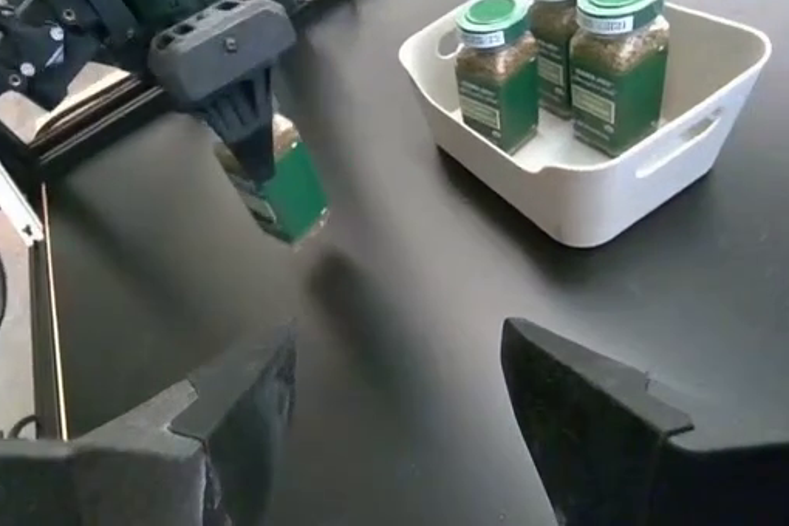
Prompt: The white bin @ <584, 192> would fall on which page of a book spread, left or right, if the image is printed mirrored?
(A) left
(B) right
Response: A

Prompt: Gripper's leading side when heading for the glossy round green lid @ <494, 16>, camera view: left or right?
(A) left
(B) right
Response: B

